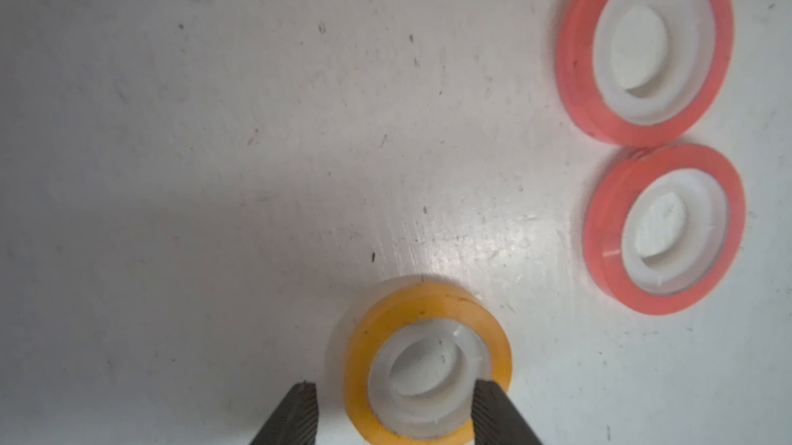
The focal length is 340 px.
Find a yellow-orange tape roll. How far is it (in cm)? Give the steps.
Pixel: (429, 309)
Opposite edges: (372, 443), (473, 297)
Span in pixels = √((473 − 372)² + (443 − 297)²) = 178 px
True span ≈ 5.3 cm
Distance from the camera = focal length × true span ÷ span in pixels = 340 × 5.3 ÷ 178 = 10.1 cm
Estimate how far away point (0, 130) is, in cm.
8.7
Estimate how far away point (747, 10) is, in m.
0.11
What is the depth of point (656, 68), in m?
0.11
